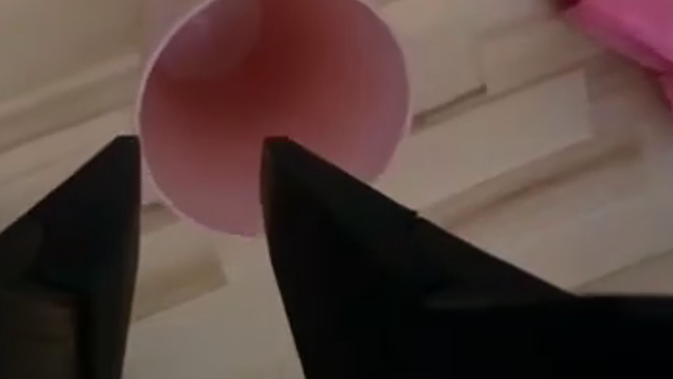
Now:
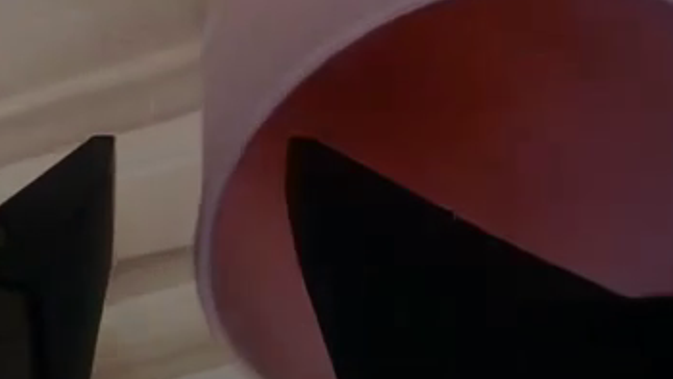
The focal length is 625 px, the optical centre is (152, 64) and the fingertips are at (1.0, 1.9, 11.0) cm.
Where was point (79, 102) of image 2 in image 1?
[58, 99]
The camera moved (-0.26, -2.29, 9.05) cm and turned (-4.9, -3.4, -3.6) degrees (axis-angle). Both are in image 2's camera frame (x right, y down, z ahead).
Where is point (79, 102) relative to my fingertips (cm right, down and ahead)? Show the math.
Match in image 1: (58, 99)
Lens distortion: small
Without the rotation = (58, 99) rotated by (4.9, 3.4, 3.6) degrees = (95, 41)
Parallax in y = 41 − 102 = -61 px
Pixels from centre = 41 − 64 = -23 px
Depth = (focal length × move down − pixels from centre × move ahead) / parallax = (625 × (-2.29) − (-23) × 9.05) / (-61) = (-1431.25 − (-208.15)) / (-61) = -1223.1 / (-61) = 20.1 cm
Right of the camera = (x − centre x) × depth / focal length = (79 − 152) × 20.1 / 625 = -2.3 cm
Down from the camera = (y − centre y) × depth / focal length = (102 − 64) × 20.1 / 625 = 1.2 cm
Offset = (right, down, depth) − fingertips = (-2.3, 1.2, 20.1) − (1.0, 1.9, 11.0) = (-3.3, -0.7, 9.1) cm
Between the fingers? no
